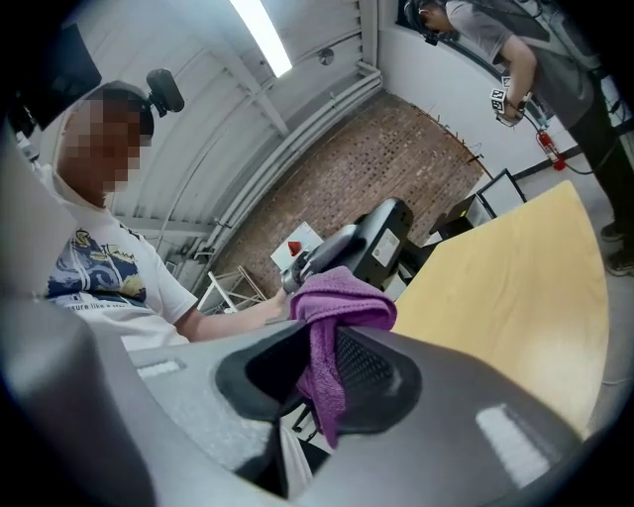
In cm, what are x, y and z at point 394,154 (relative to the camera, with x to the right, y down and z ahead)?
(101.1, -131.1, 171.6)

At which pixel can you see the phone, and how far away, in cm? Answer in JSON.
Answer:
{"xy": [381, 242], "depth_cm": 16.3}

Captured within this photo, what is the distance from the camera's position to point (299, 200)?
6.663 ft

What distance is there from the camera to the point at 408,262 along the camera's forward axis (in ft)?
3.50

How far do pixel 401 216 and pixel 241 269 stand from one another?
2.42m

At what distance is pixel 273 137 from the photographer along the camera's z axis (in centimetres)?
178.0

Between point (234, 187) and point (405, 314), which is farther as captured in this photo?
point (234, 187)

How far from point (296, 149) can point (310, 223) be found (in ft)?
3.47

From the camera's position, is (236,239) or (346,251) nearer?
(346,251)

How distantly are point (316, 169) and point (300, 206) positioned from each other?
22.55 inches

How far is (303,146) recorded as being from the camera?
1.86m

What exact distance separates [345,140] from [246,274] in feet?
8.13

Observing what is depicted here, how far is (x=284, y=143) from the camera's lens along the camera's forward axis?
1605mm

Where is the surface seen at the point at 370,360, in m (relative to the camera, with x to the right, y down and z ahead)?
(0.028, 0.060, 0.069)

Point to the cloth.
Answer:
(342,302)

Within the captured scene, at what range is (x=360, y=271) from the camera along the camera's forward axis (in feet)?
0.52

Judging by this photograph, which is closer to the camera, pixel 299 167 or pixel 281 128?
pixel 281 128

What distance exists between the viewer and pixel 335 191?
6.310 feet

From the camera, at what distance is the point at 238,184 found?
6.598ft
